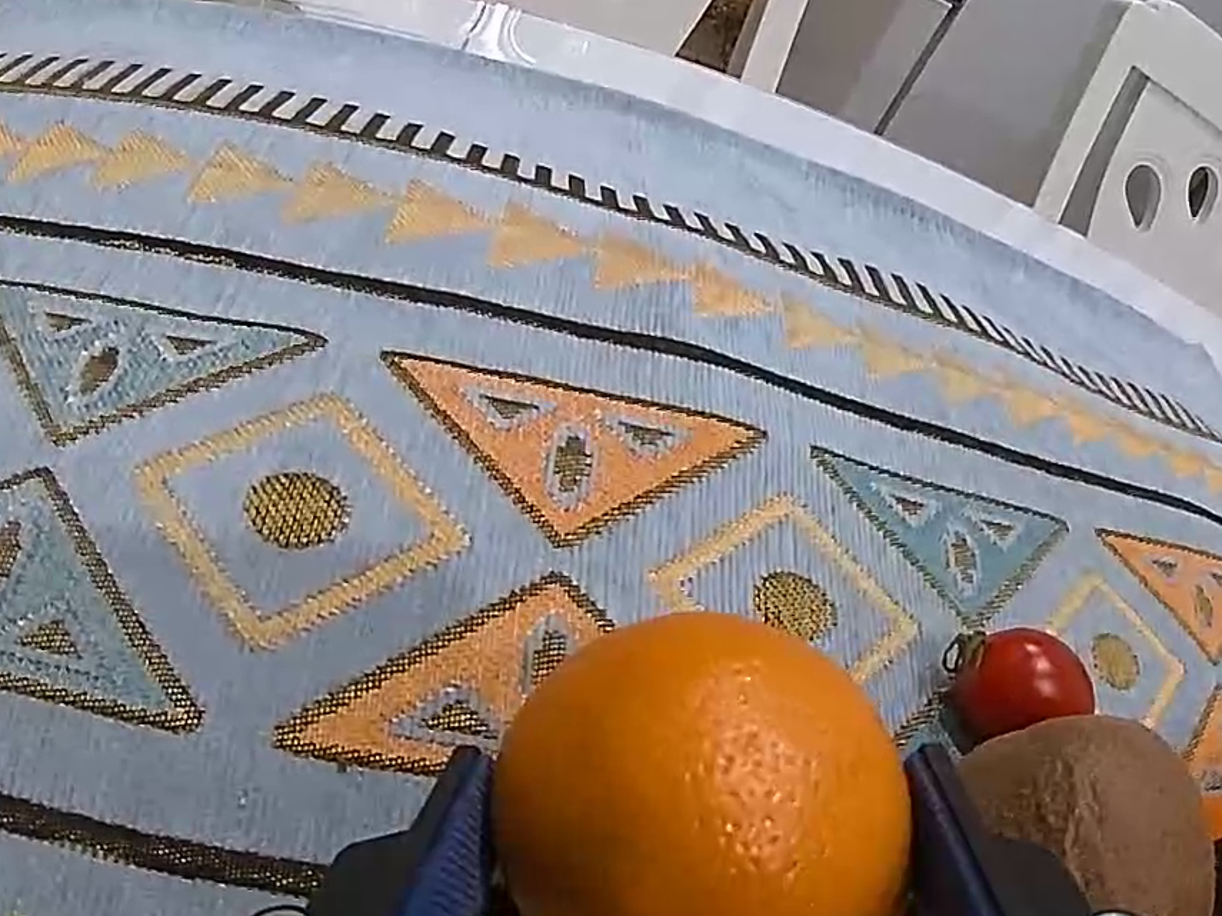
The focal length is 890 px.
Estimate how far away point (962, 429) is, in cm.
24.6
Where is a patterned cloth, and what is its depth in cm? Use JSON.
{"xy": [93, 432], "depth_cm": 13.7}
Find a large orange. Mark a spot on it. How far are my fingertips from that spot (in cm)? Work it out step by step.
Where the fingertips would meet: pixel (692, 777), depth ≈ 13.1 cm
Large orange: pixel (696, 788), depth ≈ 9.2 cm
Ahead = object depth - fingertip depth = 9.2 - 13.1 = -3.9 cm
Right of the fingertips ≈ 0.1 cm
Down from the fingertips ≈ -0.9 cm
Total distance = √(ahead² + right² + down²) = √((-3.9)² + 0.1² + (-0.9)²) = 4.0 cm
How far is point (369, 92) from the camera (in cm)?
24.2
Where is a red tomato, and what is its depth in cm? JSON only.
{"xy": [1006, 678], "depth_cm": 17.2}
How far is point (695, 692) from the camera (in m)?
0.098
